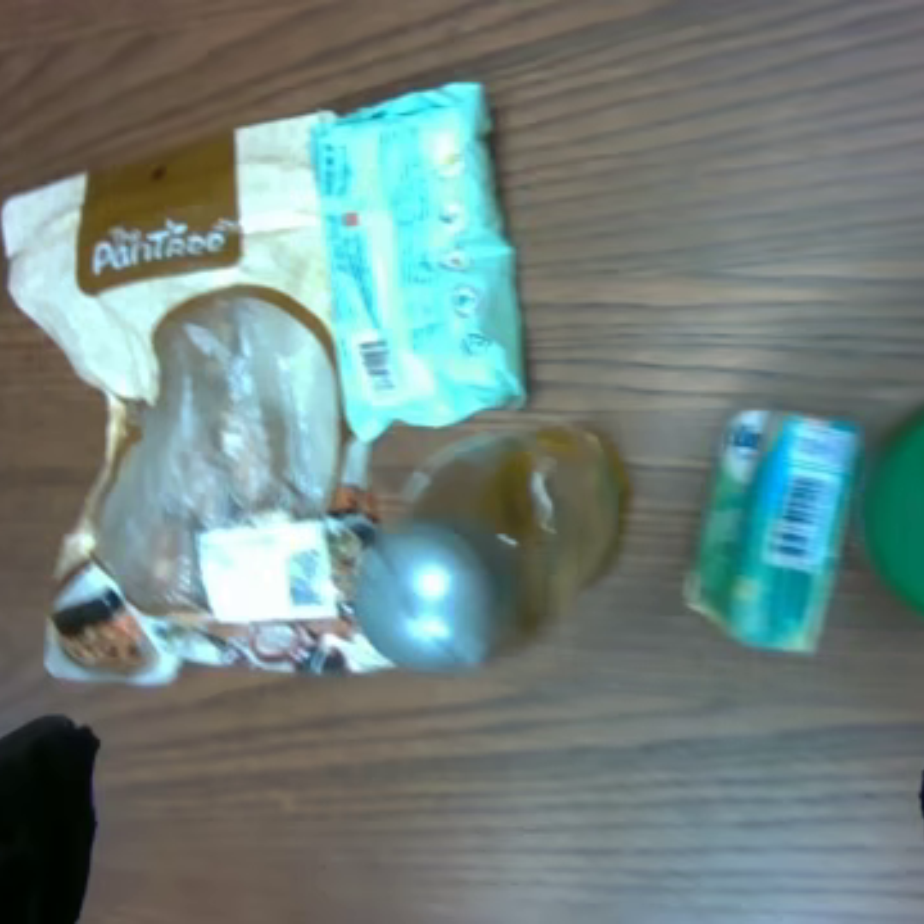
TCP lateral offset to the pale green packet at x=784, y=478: 78 mm to the right
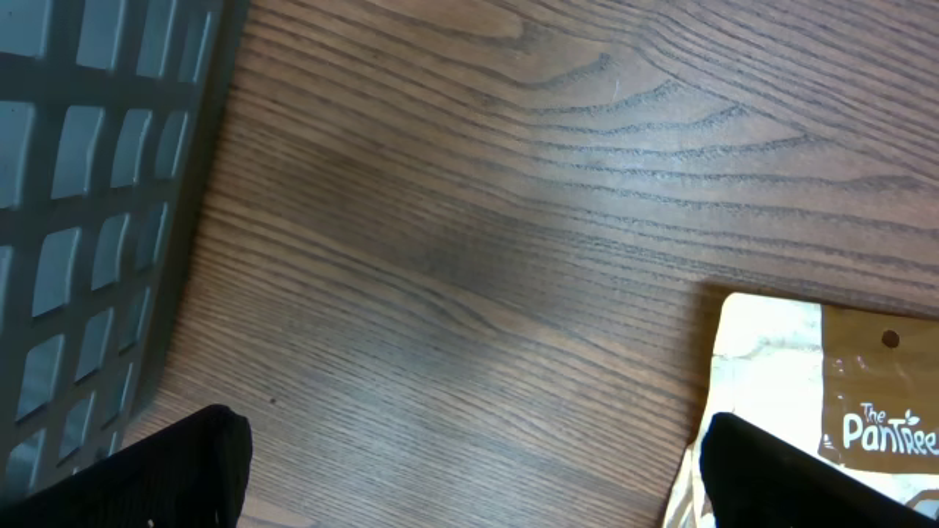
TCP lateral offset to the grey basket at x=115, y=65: 98 mm to the left
